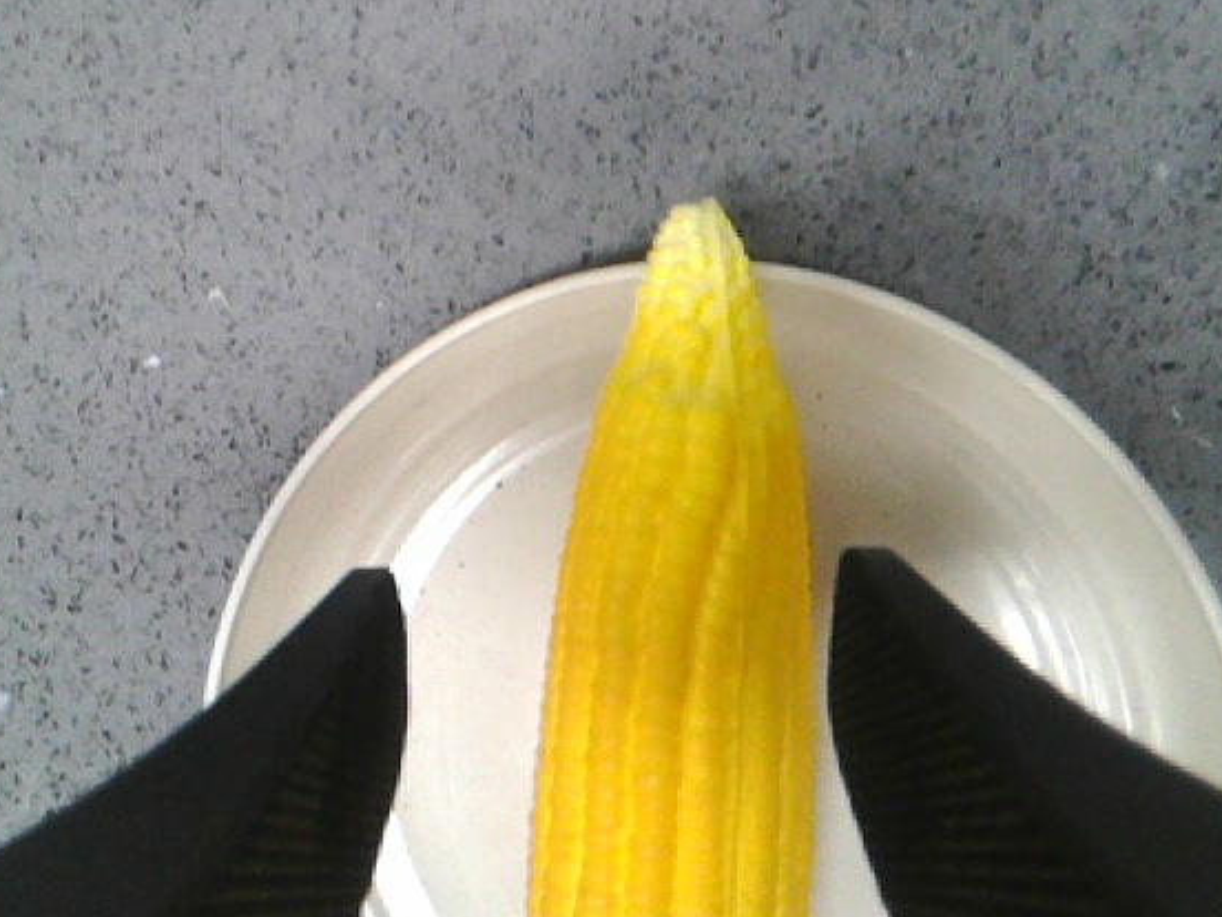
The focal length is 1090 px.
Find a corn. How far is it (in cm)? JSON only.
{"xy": [674, 791], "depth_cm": 16.1}
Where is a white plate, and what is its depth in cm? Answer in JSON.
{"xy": [948, 459], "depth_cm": 20.8}
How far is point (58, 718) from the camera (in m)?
0.259
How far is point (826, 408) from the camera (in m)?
0.214
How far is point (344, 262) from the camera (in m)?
0.252
